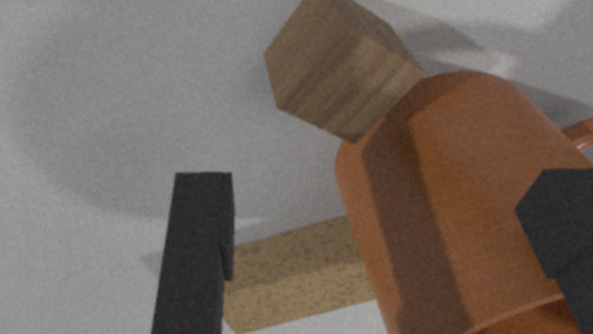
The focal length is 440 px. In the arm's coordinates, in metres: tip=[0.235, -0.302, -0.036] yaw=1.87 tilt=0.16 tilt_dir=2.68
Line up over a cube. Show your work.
Cube: pixel (339, 64)
Spot straight below the gripper: (344, 109)
Gap right in the picture ~ -0.003 m
Gap up in the picture ~ 0.017 m
Picture right, in the arm's axes = (cos(yaw), sin(yaw)) = (cos(1.87), sin(1.87)) = (-0.295, 0.956)
Picture up, in the arm's axes = (-sin(yaw), cos(yaw)) = (-0.956, -0.295)
Move = gap right * picture right + gap up * picture up = -0.003 * (-0.295, 0.956) + 0.017 * (-0.956, -0.295) = (-0.015, -0.008) m
Goal = tip + move = (0.235, -0.302) + (-0.015, -0.008) = (0.220, -0.310) m
Distance to move = sqrt((-0.015)**2 + (-0.008)**2) = 0.017 m
Lined up before the move (within 0.02 m)? 0.017 < 0.02, so yes
